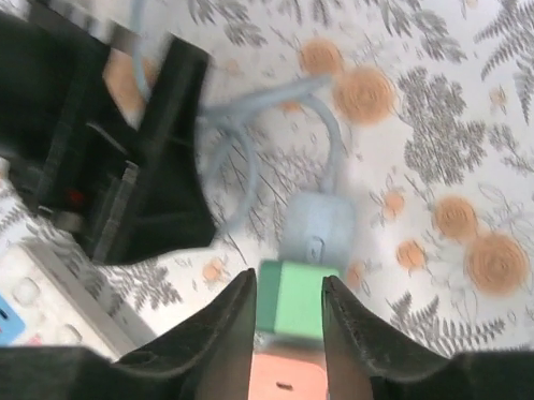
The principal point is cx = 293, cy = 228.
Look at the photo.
Where does the pale blue socket lie, in mm, relative to the point between the gripper's closed fingertips? Use camera axes x right, y down, z forward.
(17, -19, 116)
